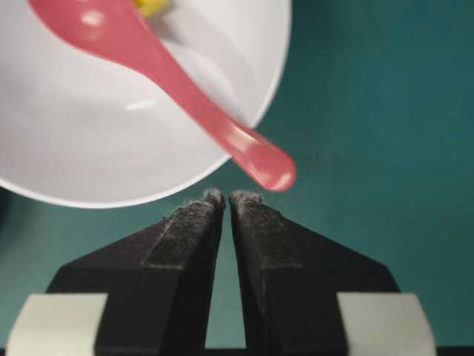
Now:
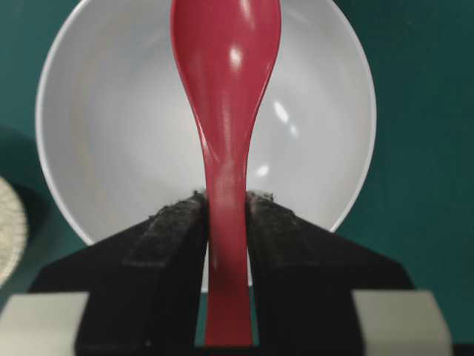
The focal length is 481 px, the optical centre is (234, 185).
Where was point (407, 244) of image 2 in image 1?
[420, 73]
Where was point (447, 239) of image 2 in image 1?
[471, 50]
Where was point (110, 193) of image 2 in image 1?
[36, 136]
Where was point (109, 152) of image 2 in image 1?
[19, 95]
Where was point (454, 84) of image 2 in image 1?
out of view
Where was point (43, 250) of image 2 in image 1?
[27, 216]
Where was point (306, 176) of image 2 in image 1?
[241, 37]
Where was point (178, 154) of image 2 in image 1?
[101, 70]
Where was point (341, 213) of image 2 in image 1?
[281, 62]
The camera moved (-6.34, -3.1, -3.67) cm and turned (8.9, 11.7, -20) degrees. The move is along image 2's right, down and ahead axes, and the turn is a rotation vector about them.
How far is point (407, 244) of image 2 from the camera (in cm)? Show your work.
In image 1: (420, 73)
Lens distortion: small
Corrected for the turn = (420, 73) rotated by (-8.9, -11.7, 20) degrees = (326, 201)
Parallax in x = 326 - 407 = -81 px
Pixels from centre = 326 - 234 = 92 px
Depth = (focal length * move right - pixels from centre * move ahead) / parallax = (481 * (-6.34) - 92 * (-3.67)) / (-81) = (-3049.54 - (-337.64)) / (-81) = -2711.9 / (-81) = 33.5 cm
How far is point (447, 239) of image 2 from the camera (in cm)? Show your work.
In image 1: (471, 50)
Lens distortion: small
Corrected for the turn = (471, 50) rotated by (-8.9, -11.7, 20) degrees = (373, 198)
Parallax in x = 373 - 447 = -74 px
Pixels from centre = 373 - 234 = 139 px
Depth = (focal length * move right - pixels from centre * move ahead) / parallax = (481 * (-6.34) - 139 * (-3.67)) / (-74) = (-3049.54 - (-510.13)) / (-74) = -2539.41 / (-74) = 34.3 cm
